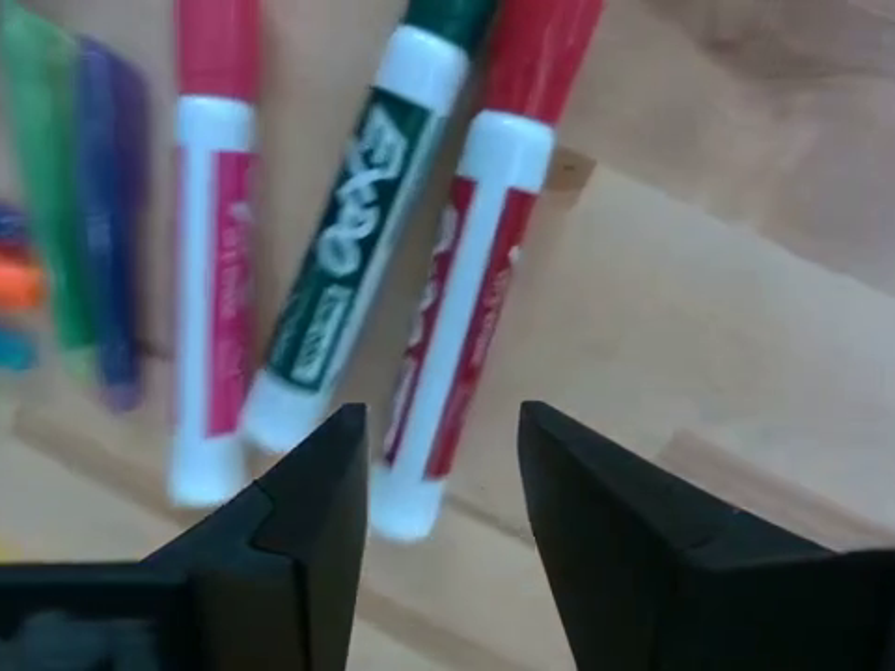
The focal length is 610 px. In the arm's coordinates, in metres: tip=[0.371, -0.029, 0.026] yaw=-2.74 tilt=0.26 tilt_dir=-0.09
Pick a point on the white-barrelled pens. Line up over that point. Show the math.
White-barrelled pens: pixel (448, 355)
Where the gripper would land: (474, 383)
Error right in the image ≈ -0.006 m
Error up in the image ≈ 0.006 m
Image right, in the arm's axes = (cos(yaw), sin(yaw)) = (cos(-2.74), sin(-2.74)) = (-0.920, -0.391)
Image up, in the arm's axes = (-sin(yaw), cos(yaw)) = (0.391, -0.920)
Move = error right * image right + error up * image up = -0.006 * (-0.920, -0.391) + 0.006 * (0.391, -0.920) = (0.008, -0.003) m
Target = tip + move = (0.371, -0.029) + (0.008, -0.003) = (0.379, -0.032) m
Length of the move = sqrt(0.008^2 + (-0.003)^2) = 0.009 m
Lined up before moving (within 0.02 m)? 0.009 < 0.02, so yes
